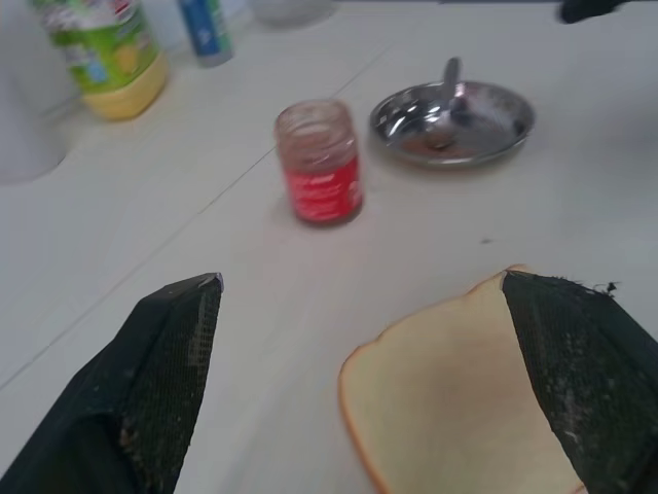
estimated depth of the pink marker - not in view
pixel of the spoon - (449, 82)
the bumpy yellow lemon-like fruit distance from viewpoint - bumpy yellow lemon-like fruit not found
